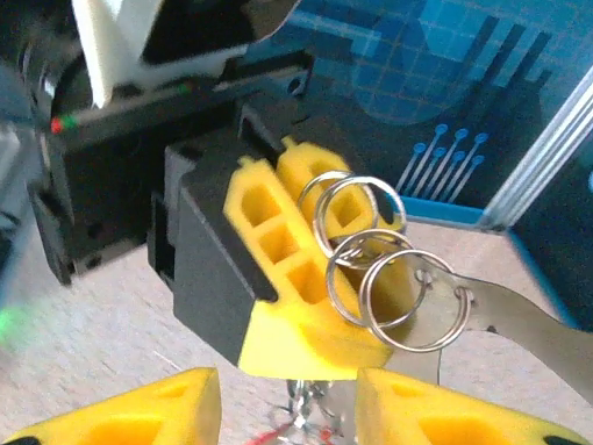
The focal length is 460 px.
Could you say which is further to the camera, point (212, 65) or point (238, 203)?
point (212, 65)

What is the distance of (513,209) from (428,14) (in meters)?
0.398

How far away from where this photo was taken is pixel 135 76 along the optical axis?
12.3 centimetres

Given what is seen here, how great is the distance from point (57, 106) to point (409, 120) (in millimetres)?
614

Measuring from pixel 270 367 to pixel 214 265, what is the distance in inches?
1.22

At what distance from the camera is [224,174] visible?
0.117 m

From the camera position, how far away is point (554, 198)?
757 mm

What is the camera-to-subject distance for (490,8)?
59.7 cm

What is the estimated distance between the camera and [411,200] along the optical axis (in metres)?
0.796

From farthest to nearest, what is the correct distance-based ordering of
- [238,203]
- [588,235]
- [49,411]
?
[588,235], [49,411], [238,203]

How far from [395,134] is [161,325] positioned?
45.7 cm

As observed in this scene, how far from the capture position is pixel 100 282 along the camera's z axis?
0.470 metres

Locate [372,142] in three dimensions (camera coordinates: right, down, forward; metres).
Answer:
(0.118, -0.125, 0.716)

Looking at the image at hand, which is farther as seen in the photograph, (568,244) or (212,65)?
(568,244)

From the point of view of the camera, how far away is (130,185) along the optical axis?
124 mm

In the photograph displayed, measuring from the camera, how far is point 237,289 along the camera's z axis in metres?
0.109

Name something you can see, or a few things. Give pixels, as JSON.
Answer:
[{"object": "flat silvery blade", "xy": [557, 338]}, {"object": "keyring", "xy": [370, 244]}]

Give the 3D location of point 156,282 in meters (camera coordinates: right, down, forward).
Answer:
(-0.153, 0.066, 0.493)
